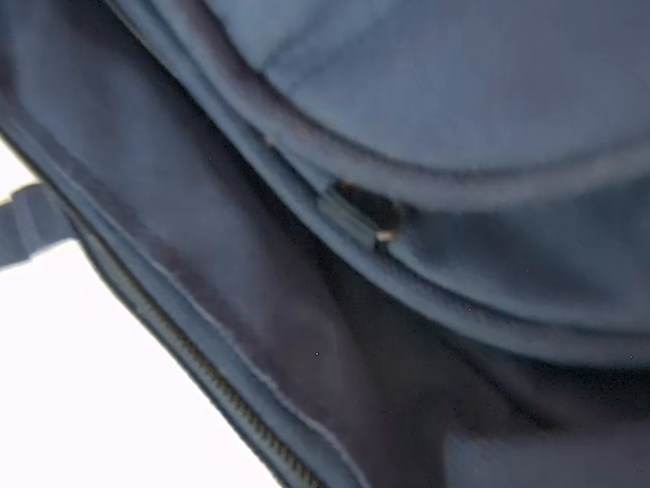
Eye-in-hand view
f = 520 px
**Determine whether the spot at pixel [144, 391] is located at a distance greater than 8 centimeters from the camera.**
Yep.

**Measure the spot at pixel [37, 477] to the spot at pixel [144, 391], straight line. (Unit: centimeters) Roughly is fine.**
Around 8 centimeters.

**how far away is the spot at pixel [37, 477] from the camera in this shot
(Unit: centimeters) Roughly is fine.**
Around 23 centimeters.

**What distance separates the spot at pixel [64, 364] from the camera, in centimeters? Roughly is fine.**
Around 22 centimeters.

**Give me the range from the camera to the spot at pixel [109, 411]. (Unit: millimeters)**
Around 208 millimeters.

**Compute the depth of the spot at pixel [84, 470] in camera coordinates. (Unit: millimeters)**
Around 216 millimeters.

